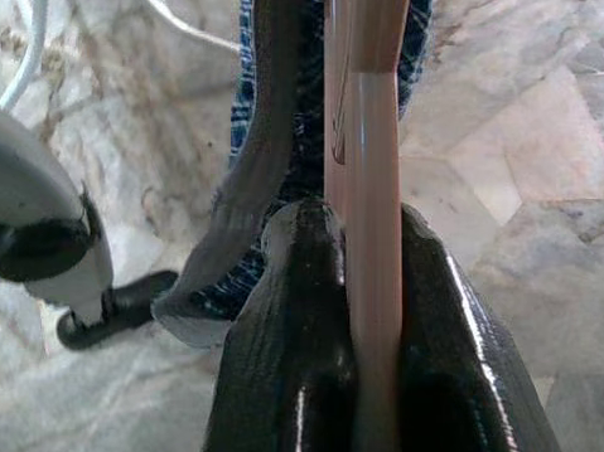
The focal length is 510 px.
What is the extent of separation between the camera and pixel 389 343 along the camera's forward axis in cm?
6.1

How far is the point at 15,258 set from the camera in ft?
1.43

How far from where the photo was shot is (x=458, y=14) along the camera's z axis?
43.85 inches

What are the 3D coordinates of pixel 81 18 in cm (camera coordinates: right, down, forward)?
(-45.8, -43.2, 105.6)

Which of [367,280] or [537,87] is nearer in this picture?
[367,280]

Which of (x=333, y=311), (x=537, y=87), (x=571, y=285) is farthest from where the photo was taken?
(x=537, y=87)

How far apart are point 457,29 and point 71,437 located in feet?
3.40

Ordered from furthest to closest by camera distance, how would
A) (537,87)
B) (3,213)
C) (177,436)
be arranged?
(537,87)
(177,436)
(3,213)

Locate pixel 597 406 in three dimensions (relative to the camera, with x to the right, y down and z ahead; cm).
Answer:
(43.6, 26.6, 75.7)

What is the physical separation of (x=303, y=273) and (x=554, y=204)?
95.2 centimetres

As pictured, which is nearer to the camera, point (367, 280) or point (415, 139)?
point (367, 280)

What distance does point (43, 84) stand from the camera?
3.192ft

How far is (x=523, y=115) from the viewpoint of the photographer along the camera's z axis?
0.99 metres

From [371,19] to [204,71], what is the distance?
1.00 meters

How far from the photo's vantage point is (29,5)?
3.483 feet

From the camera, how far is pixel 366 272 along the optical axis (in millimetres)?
62

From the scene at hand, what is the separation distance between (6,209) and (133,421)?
1.409 ft

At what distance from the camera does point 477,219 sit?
881 mm

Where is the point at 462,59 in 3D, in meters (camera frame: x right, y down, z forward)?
(0.334, -0.347, 1.049)

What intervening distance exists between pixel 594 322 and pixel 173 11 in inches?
39.08

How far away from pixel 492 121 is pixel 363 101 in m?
1.00

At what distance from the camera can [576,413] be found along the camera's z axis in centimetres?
75.1

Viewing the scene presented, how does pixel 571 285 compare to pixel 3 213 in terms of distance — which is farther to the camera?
pixel 571 285
